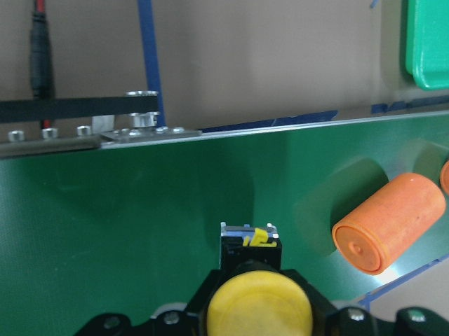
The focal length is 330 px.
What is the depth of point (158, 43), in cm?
23.5
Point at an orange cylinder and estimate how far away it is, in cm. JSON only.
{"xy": [372, 237], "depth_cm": 23.2}
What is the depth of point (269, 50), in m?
0.281
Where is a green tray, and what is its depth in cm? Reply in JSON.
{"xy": [428, 26], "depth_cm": 37.7}
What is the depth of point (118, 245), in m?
0.171
